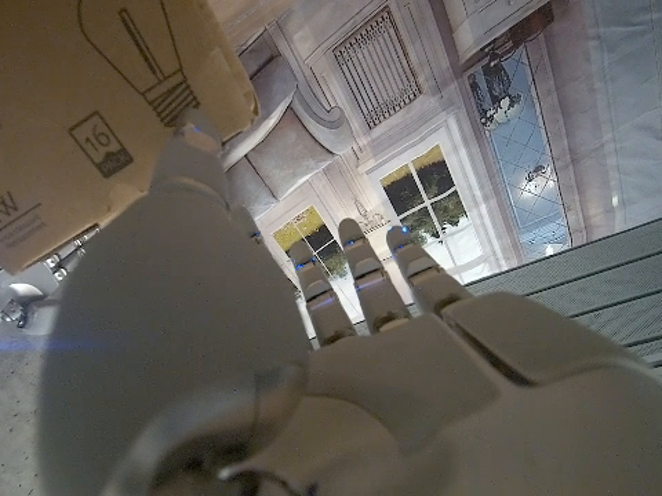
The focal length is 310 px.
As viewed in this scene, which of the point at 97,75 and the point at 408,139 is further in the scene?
the point at 408,139

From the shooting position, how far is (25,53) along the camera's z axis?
11.4 centimetres

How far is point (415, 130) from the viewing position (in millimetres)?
799

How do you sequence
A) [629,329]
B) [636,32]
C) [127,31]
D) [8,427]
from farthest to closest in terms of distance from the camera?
[629,329] > [636,32] > [8,427] > [127,31]

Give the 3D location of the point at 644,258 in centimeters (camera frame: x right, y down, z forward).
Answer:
(167.6, 5.6, 185.1)

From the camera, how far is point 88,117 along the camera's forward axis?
12.7 cm

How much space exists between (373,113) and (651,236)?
2.070 meters

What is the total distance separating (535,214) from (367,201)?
467mm

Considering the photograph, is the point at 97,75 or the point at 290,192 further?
the point at 290,192

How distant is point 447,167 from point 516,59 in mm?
244

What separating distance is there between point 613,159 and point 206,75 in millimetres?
1076

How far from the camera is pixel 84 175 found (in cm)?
13.6

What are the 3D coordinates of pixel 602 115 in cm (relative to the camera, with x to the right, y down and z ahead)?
(64.2, -29.2, 82.1)

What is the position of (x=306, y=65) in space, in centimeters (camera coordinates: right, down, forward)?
(-6.0, -39.2, 72.7)

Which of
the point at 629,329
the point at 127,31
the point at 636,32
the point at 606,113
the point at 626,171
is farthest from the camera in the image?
the point at 629,329

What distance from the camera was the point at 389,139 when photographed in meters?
0.808

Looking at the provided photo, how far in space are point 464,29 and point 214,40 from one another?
0.764 meters

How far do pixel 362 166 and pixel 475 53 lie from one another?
0.327 meters

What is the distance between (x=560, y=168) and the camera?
34.41 inches

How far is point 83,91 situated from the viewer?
0.405 feet

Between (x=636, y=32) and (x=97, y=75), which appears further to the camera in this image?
(x=636, y=32)

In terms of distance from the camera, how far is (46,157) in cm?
12.8

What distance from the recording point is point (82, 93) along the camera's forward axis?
0.405 ft
